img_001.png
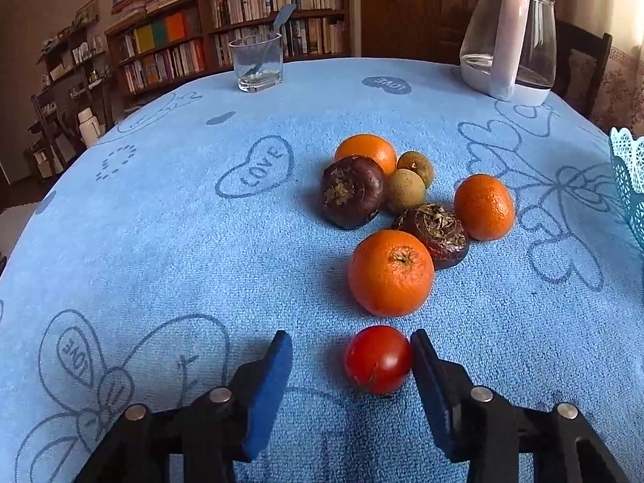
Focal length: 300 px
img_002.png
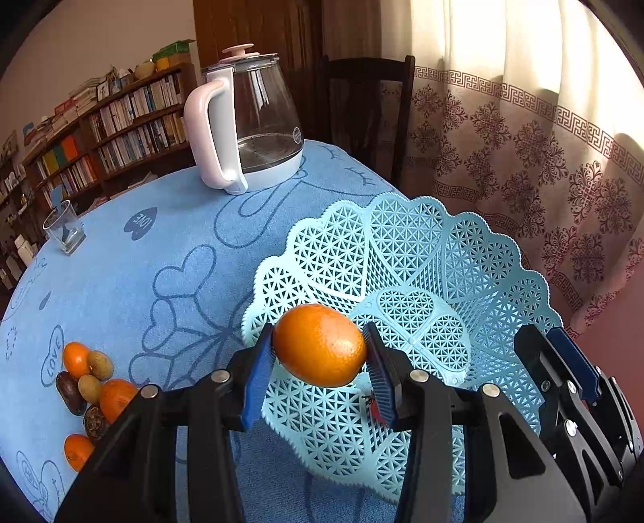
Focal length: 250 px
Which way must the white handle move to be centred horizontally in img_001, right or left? Left
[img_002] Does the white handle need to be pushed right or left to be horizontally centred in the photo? Right
